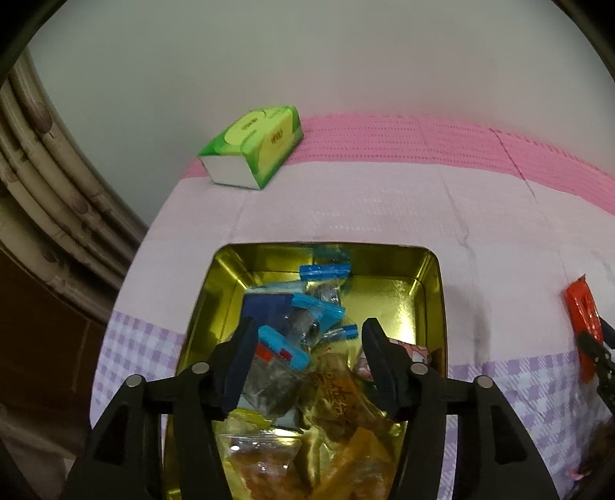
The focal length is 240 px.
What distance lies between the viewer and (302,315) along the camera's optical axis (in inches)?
6.13

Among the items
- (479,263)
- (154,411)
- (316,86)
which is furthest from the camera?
(316,86)

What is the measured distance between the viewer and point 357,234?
22.9 centimetres

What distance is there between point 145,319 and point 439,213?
352 mm

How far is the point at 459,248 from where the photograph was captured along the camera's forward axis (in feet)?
0.642

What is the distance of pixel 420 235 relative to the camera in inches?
8.38

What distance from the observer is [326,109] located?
0.362m

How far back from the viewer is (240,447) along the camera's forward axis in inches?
4.72

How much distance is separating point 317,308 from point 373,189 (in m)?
0.166

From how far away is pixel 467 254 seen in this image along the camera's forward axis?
0.624 ft

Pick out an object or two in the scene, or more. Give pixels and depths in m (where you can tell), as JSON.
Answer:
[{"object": "green tissue pack", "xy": [254, 148], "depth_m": 0.257}, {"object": "red packet", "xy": [582, 315]}, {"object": "gold-lined toffee tin", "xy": [408, 292], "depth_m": 0.185}]

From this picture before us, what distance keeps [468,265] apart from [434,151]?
18.7 cm

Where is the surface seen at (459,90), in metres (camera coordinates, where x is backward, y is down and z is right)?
(-0.261, -0.288, 0.256)

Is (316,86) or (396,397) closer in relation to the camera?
(396,397)

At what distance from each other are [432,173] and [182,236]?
1.099ft

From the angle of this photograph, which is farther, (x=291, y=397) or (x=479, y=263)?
(x=479, y=263)

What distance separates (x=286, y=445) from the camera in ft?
0.389

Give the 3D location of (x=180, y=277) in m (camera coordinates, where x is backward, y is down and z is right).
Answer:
(-0.245, 0.020, -0.148)
